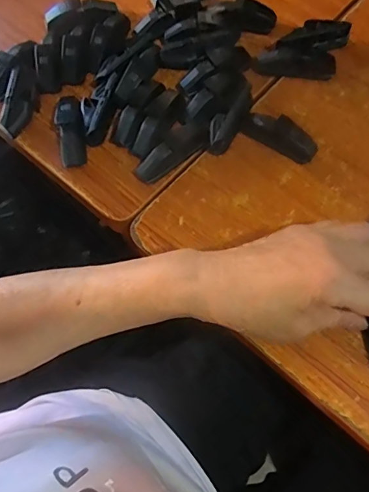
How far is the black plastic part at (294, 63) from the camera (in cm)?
41.5
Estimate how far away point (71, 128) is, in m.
0.379
